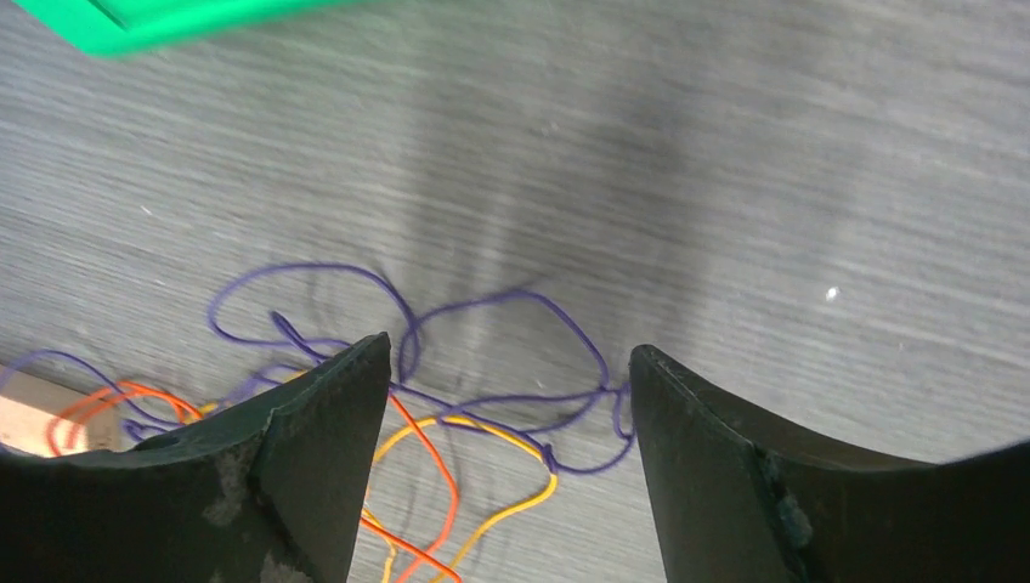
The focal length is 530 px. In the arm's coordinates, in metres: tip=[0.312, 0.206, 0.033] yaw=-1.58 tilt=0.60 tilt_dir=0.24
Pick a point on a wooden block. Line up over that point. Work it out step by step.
Wooden block: at (33, 400)
Where the gripper would land: (519, 326)
Error right in the image ~ -0.188 m
Error up in the image ~ -0.040 m
Image right, in the arm's axes = (cos(yaw), sin(yaw)) = (cos(-1.58), sin(-1.58)) = (-0.009, -1.000)
Image up, in the arm's axes = (-sin(yaw), cos(yaw)) = (1.000, -0.009)
Move = error right * image right + error up * image up = -0.188 * (-0.009, -1.000) + (-0.040) * (1.000, -0.009) = (-0.038, 0.188) m
Target = tip + move = (0.312, 0.206) + (-0.038, 0.188) = (0.274, 0.394) m
Length of the move = sqrt((-0.038)**2 + 0.188**2) = 0.192 m
Lined up before moving (within 0.02 m)? 0.192 >= 0.02, so no
